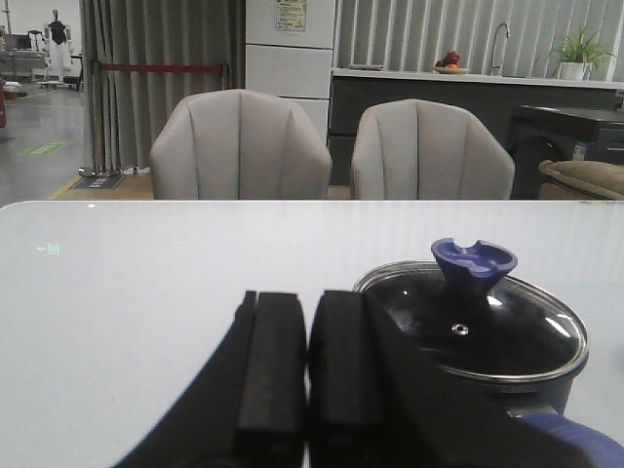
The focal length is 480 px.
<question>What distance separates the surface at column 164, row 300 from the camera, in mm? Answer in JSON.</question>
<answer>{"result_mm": 536}</answer>
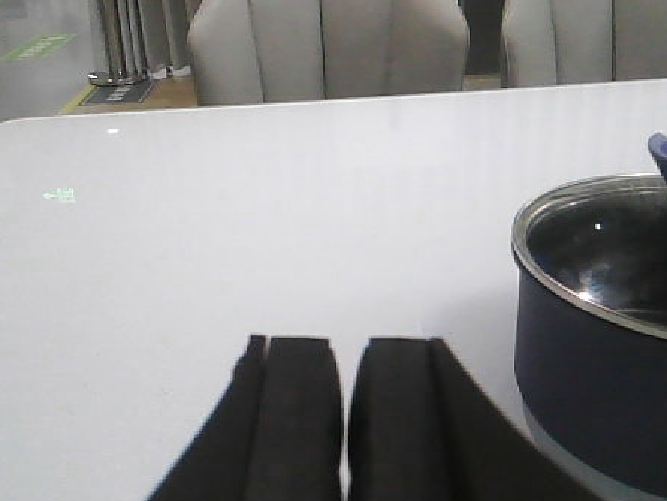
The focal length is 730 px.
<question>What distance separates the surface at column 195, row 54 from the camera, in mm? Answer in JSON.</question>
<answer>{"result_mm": 1225}</answer>
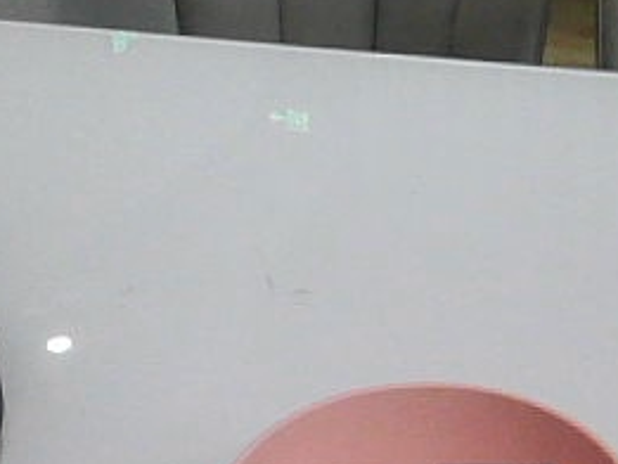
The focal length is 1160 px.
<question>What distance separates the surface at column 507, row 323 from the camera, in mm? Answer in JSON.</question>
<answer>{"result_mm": 577}</answer>
